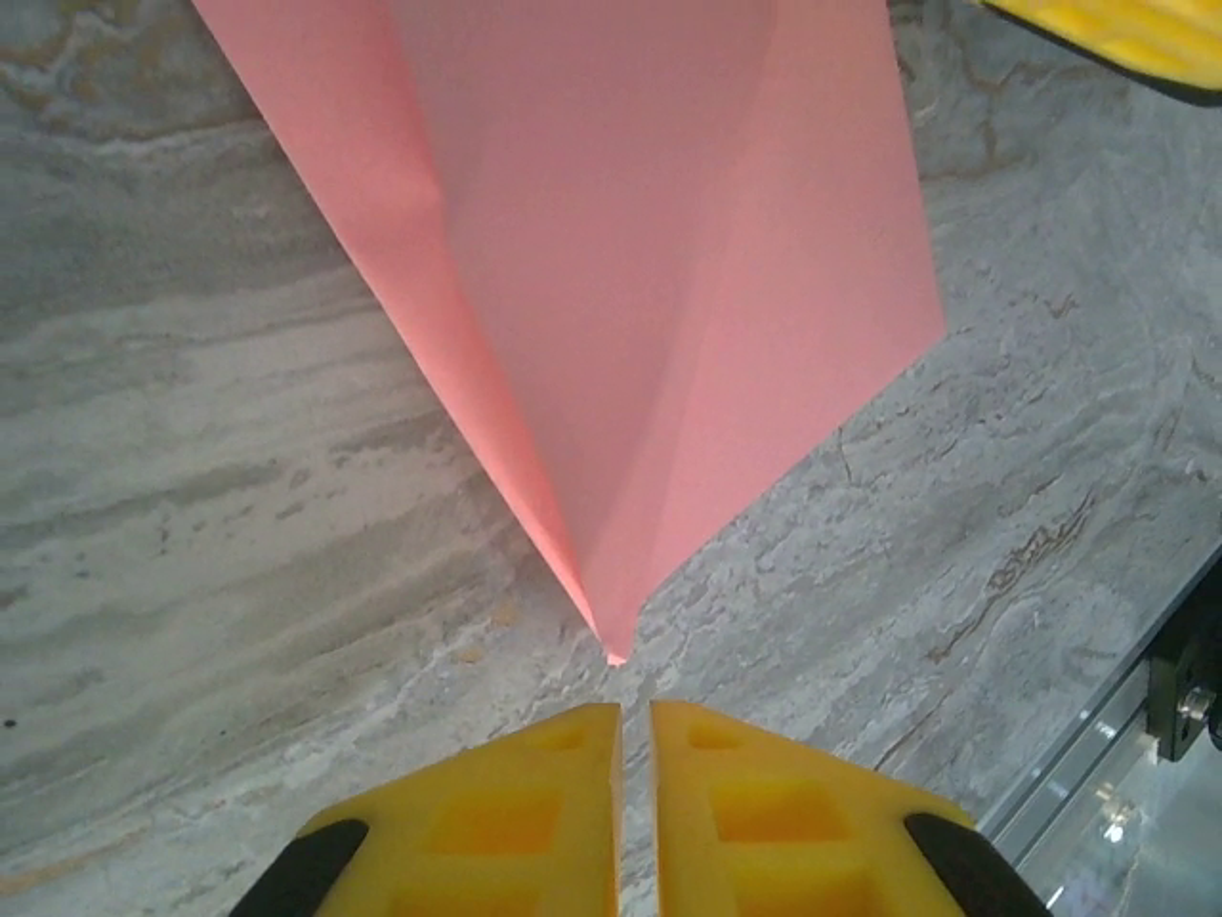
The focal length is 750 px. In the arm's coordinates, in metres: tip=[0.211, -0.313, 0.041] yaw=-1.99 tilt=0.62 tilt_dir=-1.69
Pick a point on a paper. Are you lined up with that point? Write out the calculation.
Paper: at (631, 220)
Going straight down, the gripper lands at: (528, 646)
Gap right in the picture ≈ 0.018 m
Gap up in the picture ≈ 0.063 m
Picture right, in the arm's axes = (cos(yaw), sin(yaw)) = (cos(-1.99), sin(-1.99)) = (-0.407, -0.913)
Picture up, in the arm's axes = (-sin(yaw), cos(yaw)) = (0.913, -0.407)
Move = gap right × picture right + gap up × picture up = 0.018 × (-0.407, -0.913) + 0.063 × (0.913, -0.407) = (0.050, -0.042) m
Goal = tip + move = (0.211, -0.313) + (0.050, -0.042) = (0.261, -0.355) m
Distance to move = √(0.050² + (-0.042)²) = 0.065 m
Lined up (within 0.02 m)? 0.065 ≥ 0.02, so no
